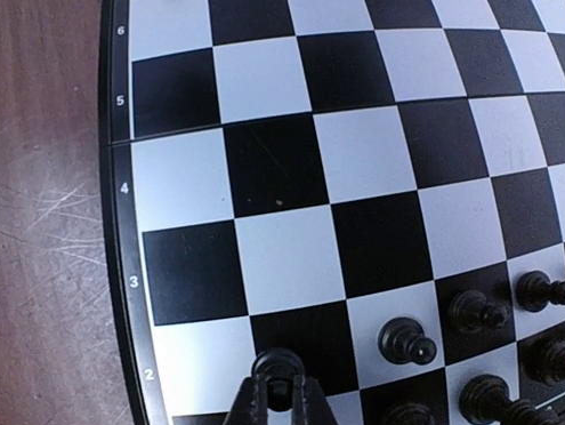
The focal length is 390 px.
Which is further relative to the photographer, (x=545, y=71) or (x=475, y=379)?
(x=545, y=71)

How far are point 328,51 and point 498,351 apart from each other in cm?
12.8

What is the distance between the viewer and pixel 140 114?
0.128 meters

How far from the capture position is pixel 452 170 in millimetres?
130

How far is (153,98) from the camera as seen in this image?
12.9 centimetres

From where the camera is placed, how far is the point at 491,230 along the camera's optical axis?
12.8 cm

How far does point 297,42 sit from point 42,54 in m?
0.119

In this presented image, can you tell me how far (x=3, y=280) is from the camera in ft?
0.433

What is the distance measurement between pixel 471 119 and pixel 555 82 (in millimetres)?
57

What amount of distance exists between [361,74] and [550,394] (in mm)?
150

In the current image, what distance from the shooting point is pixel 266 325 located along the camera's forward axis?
0.120m

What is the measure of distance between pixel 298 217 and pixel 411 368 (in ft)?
0.212

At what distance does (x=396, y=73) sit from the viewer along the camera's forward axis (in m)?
0.135

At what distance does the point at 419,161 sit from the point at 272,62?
0.064 m

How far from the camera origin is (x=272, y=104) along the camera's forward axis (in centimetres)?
13.1

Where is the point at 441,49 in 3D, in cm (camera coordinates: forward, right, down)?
(13.8, 6.5, -6.5)

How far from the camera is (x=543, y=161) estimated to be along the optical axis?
133 mm

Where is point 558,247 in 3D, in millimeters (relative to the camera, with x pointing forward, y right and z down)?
(129, 111, 16)

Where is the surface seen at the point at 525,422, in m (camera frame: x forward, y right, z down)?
(0.088, 0.072, 0.063)
